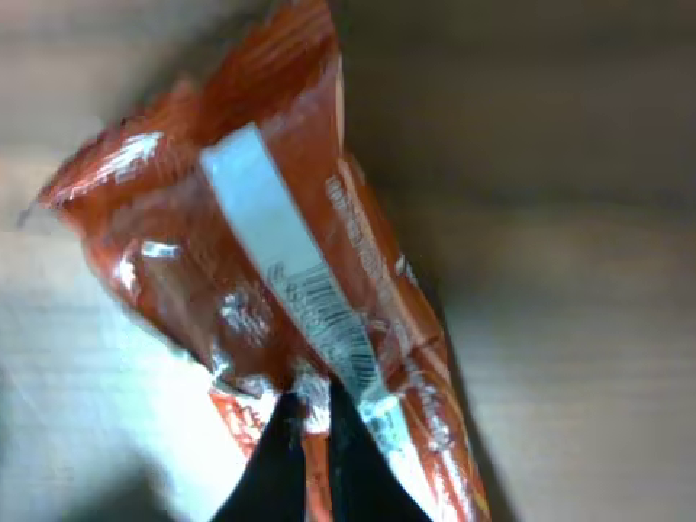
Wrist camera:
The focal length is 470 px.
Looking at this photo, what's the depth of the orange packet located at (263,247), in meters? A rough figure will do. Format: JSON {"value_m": 0.08}
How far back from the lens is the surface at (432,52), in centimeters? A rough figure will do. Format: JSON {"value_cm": 8}
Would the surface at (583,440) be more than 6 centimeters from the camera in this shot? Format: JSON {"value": true}
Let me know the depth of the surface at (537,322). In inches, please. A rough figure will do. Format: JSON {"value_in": 4}
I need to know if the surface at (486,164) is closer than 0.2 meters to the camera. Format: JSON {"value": true}
